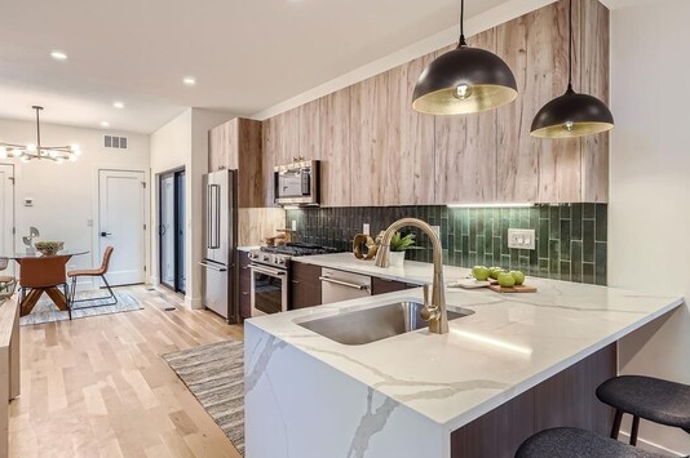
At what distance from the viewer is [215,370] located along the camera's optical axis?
3273 mm

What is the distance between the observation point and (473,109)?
1.80 meters

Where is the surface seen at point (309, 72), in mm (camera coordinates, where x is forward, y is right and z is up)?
(3934, -356, 1550)

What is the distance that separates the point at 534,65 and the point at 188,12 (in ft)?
7.39

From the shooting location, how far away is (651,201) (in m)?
2.08

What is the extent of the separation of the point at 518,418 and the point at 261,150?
13.6ft

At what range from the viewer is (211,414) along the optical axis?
102 inches

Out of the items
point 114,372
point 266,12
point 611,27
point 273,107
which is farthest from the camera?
point 273,107

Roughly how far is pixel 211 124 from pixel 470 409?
538 centimetres

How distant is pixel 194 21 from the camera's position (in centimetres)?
283

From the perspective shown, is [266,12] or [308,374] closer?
[308,374]

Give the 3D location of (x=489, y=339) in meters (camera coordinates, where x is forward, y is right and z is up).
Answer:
(1.33, 0.47, -0.36)

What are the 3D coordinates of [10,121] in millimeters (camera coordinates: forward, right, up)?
(5872, -5041, 1619)

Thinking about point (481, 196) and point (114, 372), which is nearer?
point (481, 196)

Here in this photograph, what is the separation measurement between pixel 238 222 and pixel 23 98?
10.1 ft

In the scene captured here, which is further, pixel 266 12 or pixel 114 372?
pixel 114 372

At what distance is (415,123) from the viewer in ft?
9.58

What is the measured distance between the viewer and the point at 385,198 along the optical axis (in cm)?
319

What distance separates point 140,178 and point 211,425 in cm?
577

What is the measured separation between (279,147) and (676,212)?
11.8 ft

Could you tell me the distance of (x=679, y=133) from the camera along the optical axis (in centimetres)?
199

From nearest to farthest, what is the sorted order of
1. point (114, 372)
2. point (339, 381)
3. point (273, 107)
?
point (339, 381)
point (114, 372)
point (273, 107)

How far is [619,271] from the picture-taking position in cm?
221
